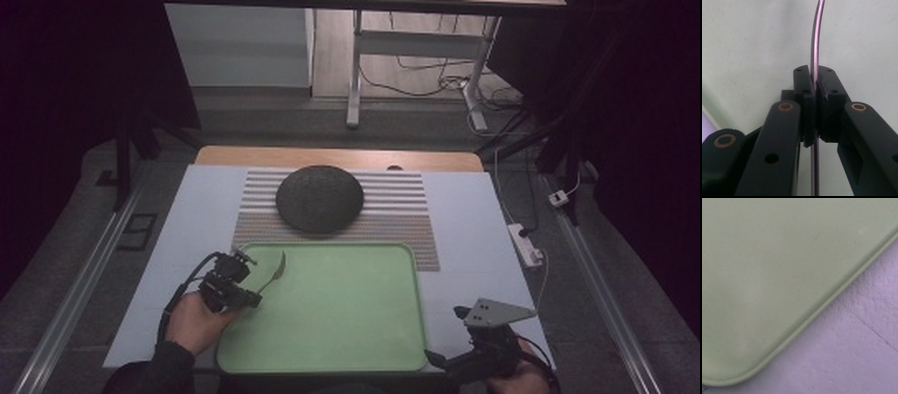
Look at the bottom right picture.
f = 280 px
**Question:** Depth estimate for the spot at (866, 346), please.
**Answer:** Roughly 192 millimetres.

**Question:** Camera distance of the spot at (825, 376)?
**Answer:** Around 179 millimetres.

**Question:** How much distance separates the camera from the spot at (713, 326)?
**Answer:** The camera is 183 millimetres from the spot at (713, 326).

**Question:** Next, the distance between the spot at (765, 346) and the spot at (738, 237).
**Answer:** They're about 93 millimetres apart.

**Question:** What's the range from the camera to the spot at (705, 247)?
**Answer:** The depth is 212 millimetres.

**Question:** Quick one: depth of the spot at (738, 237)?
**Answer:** The depth is 220 millimetres.

